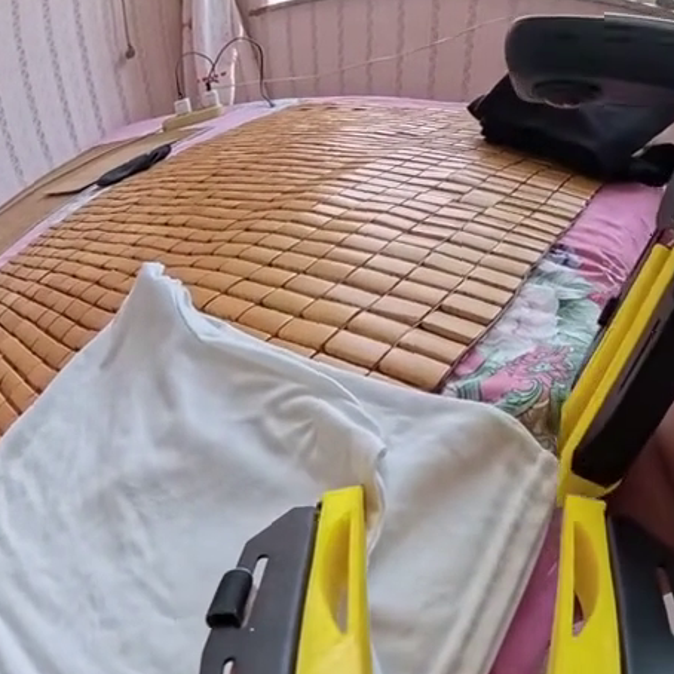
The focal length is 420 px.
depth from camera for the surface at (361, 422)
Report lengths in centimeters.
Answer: The distance between the lens and the surface at (361, 422) is 20.5 centimeters.
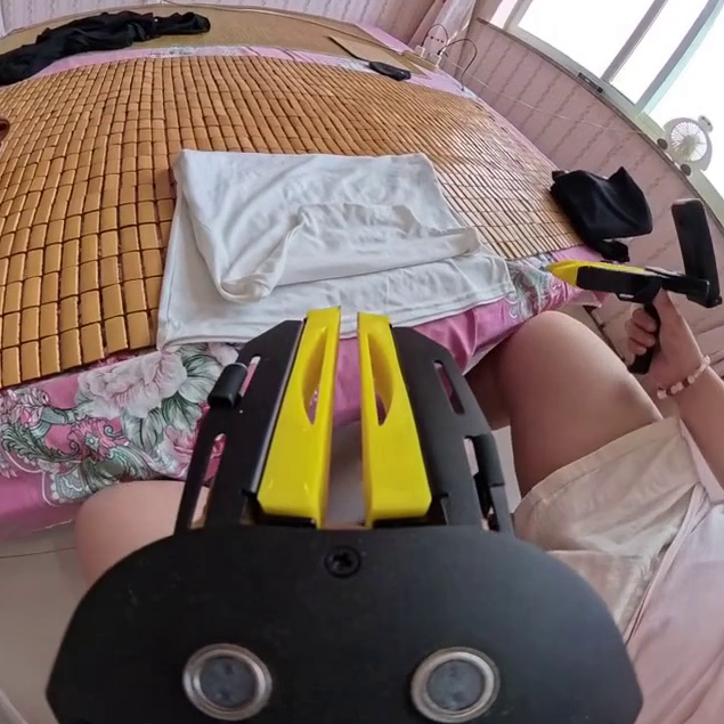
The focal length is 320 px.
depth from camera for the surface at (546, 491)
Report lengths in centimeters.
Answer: The distance between the lens and the surface at (546, 491) is 33.1 centimeters.
